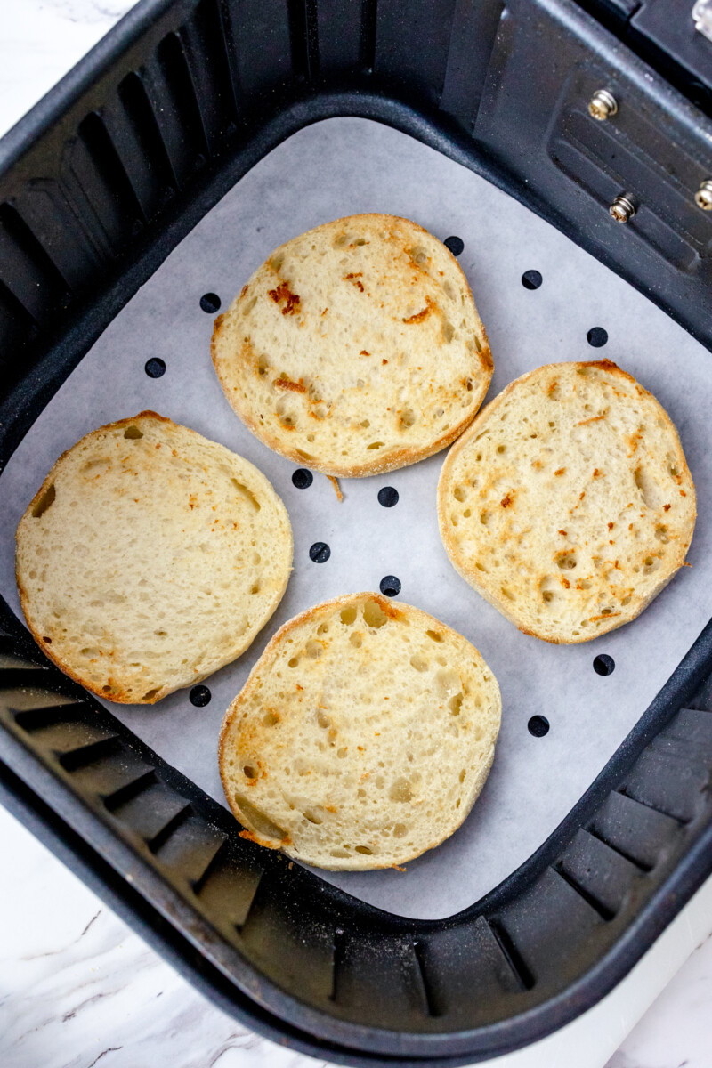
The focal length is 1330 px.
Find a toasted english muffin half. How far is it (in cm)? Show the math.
Pixel: (150, 559)
Edge pixels: (71, 676), (223, 448)
Size in pixels = sqrt((223 - 71)**2 + (676 - 448)**2) = 274 px
Real size ~ 8.7 cm
Depth = focal length * real size / size in pixels = 1330 * 8.7 / 274 = 42.2 cm
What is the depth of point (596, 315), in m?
0.44
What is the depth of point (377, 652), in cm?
42.0
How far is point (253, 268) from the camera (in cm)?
45.2
